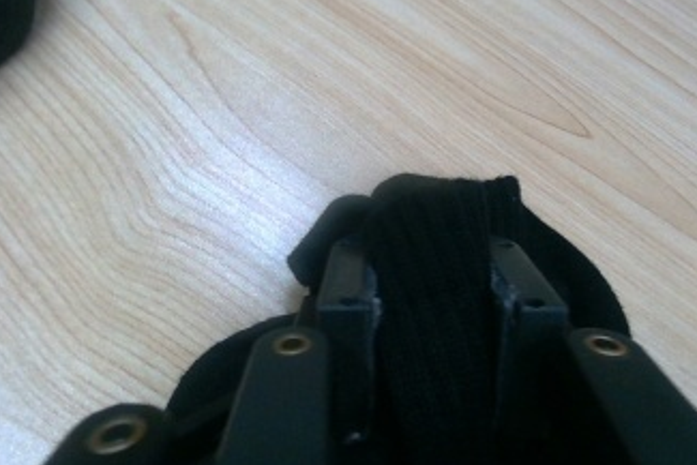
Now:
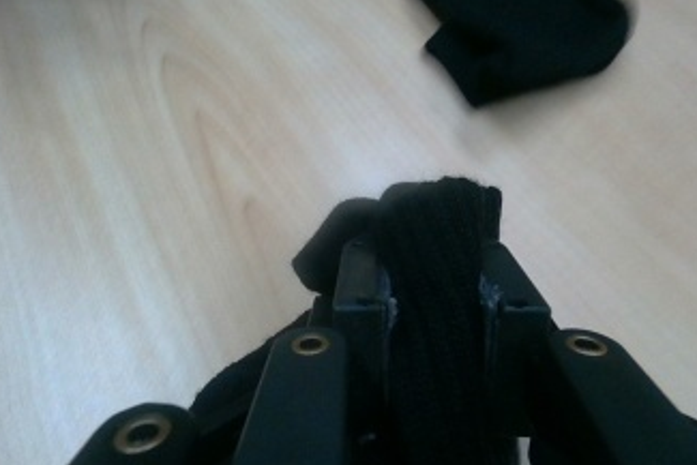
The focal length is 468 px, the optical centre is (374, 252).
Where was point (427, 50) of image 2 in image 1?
out of view
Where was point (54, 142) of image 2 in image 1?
out of view
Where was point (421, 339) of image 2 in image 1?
moved
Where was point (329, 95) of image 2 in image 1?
out of view
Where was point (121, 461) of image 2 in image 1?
on the gripper
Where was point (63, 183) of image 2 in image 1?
out of view
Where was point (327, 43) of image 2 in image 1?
out of view
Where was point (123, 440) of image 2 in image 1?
on the gripper
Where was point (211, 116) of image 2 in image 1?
out of view
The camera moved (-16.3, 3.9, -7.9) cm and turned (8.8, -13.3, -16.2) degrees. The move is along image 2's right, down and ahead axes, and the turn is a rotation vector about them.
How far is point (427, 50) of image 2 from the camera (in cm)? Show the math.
In image 1: out of view, so can't triangulate
Depth by eye ~ 22.0 cm
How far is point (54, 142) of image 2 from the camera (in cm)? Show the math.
In image 1: out of view, so can't triangulate
Depth by eye ~ 17.3 cm
